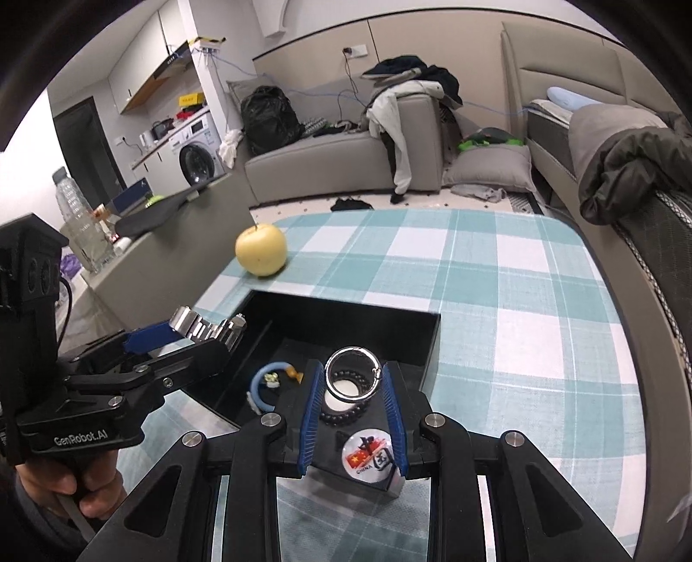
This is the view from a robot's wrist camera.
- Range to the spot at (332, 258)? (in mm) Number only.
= 377
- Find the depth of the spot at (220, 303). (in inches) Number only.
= 14.2
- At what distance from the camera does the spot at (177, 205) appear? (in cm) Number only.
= 36.3
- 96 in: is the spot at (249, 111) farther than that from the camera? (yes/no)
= no
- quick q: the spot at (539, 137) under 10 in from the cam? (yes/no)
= no
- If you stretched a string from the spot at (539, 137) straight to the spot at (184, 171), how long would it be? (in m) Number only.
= 2.600
